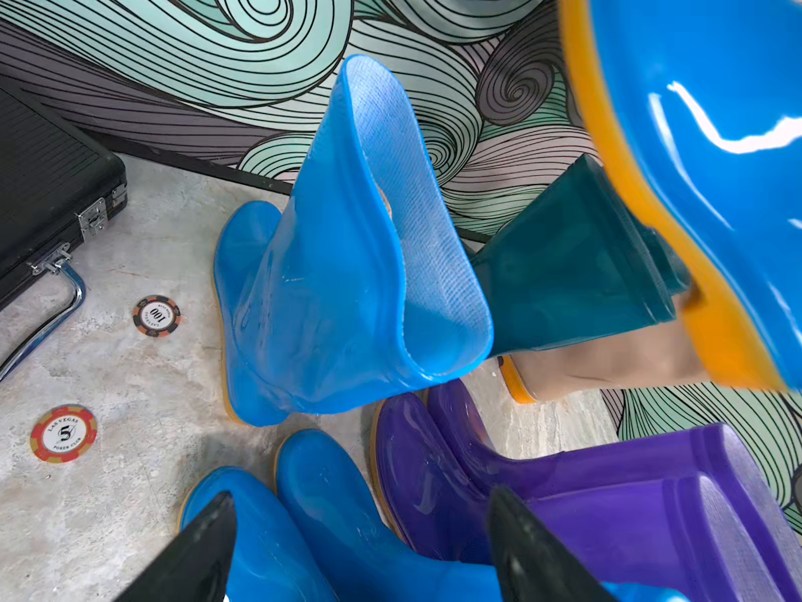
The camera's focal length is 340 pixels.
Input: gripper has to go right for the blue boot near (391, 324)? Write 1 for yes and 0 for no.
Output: 1
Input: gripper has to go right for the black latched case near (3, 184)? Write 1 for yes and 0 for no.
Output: 0
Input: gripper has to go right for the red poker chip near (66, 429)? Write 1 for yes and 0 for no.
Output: 0
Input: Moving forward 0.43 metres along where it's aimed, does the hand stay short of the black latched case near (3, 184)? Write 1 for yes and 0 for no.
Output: 0
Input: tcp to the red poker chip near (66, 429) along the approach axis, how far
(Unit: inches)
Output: 5.3 inches more.
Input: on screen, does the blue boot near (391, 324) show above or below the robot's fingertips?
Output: The blue boot near (391, 324) appears above the robot's fingertips in the camera image.
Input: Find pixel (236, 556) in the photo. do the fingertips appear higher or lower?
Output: In the photo, the fingertips appear higher than pixel (236, 556).
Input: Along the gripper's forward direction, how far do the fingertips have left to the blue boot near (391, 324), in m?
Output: Still 0.054 metres.
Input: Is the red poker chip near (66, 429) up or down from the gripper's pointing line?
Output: Move the gripper down.
